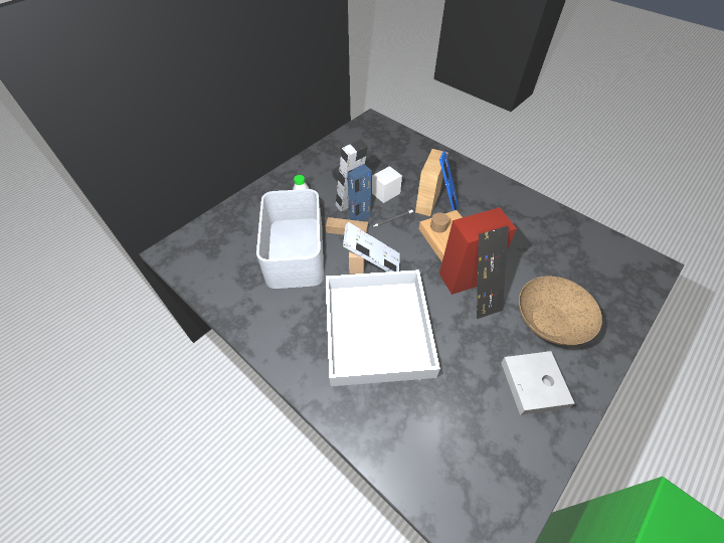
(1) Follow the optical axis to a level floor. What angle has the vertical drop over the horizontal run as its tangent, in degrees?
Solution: 53
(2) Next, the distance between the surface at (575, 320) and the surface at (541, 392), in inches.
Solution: 10
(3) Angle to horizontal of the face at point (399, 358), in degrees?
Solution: 0
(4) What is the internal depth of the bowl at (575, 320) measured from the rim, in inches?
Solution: 2
